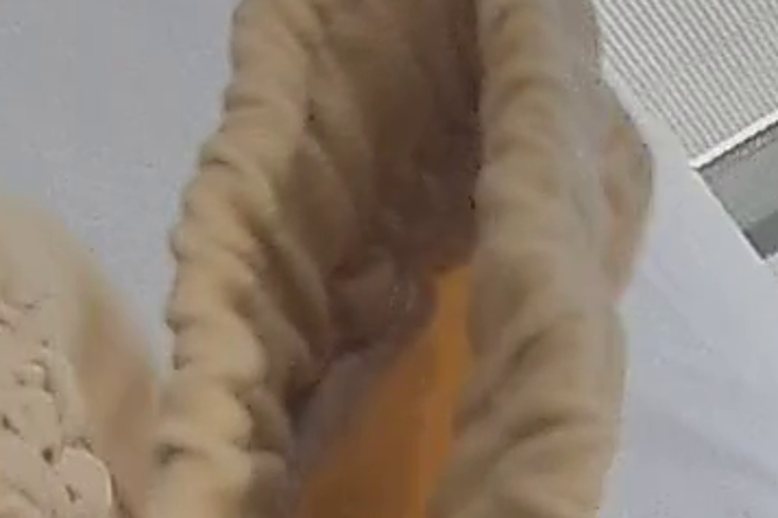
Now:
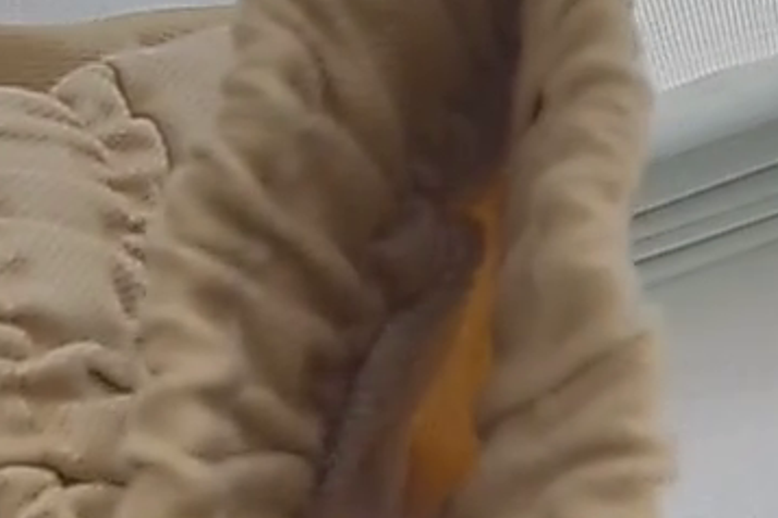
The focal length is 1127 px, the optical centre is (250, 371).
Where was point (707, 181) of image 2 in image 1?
out of view
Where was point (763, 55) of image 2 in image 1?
out of view
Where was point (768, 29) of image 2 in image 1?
out of view
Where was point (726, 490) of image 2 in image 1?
out of view
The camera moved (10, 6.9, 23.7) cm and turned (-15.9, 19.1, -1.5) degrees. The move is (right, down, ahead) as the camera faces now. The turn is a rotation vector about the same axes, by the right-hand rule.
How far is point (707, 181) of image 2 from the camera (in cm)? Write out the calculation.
Same point in image 1: out of view, so can't triangulate
Depth by eye ~ 172.0 cm
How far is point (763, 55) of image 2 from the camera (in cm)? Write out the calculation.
Same point in image 1: out of view, so can't triangulate
Depth by eye ~ 161.4 cm
